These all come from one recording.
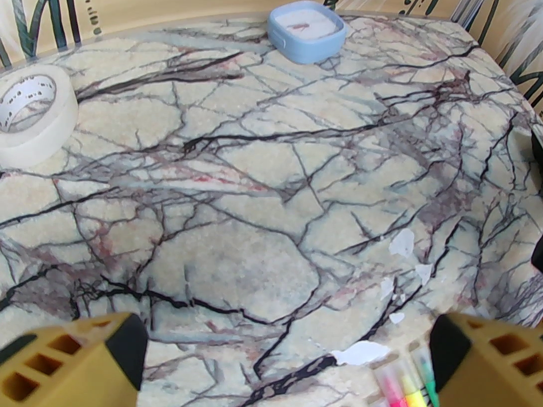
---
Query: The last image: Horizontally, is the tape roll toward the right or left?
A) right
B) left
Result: B
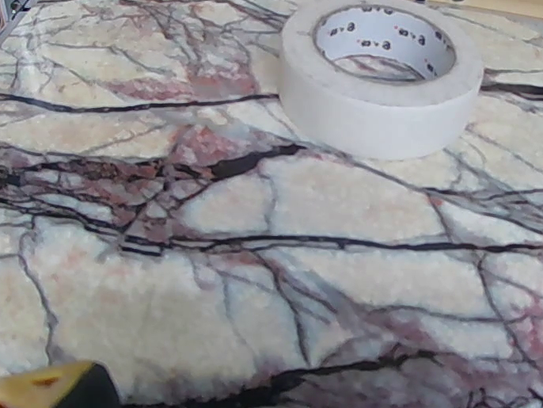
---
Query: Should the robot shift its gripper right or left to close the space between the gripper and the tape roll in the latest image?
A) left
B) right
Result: B
